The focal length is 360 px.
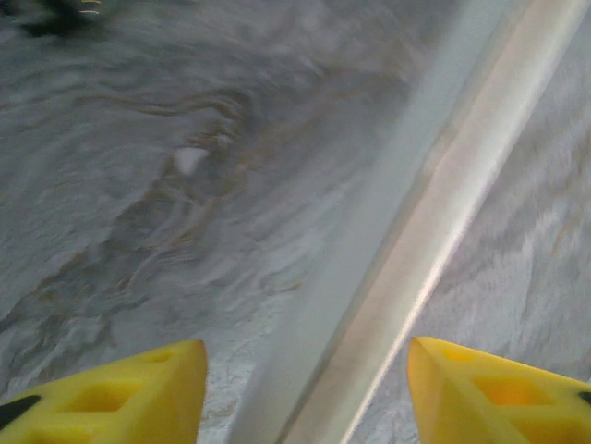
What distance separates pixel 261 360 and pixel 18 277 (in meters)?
0.177

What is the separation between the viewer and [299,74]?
0.249 metres

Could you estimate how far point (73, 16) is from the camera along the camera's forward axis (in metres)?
0.241

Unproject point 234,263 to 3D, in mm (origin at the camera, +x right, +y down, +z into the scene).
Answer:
(-44, 27, 240)

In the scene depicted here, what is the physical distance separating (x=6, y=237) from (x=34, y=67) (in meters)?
0.124

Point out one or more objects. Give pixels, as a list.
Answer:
- pale bar [406, 250]

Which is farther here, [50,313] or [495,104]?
[50,313]

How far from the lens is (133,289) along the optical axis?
24.2 cm

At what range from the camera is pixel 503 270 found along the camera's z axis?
231mm

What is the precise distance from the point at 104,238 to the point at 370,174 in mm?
185

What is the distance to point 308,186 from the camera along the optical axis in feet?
0.794

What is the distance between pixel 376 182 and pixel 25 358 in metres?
0.264

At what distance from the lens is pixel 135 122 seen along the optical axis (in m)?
0.252

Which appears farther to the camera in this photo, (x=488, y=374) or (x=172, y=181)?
(x=172, y=181)

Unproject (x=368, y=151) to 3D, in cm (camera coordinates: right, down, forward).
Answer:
(4.6, -4.8, 24.2)

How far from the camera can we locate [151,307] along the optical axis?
241 mm

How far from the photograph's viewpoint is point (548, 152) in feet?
0.772

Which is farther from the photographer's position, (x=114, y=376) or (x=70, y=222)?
(x=70, y=222)
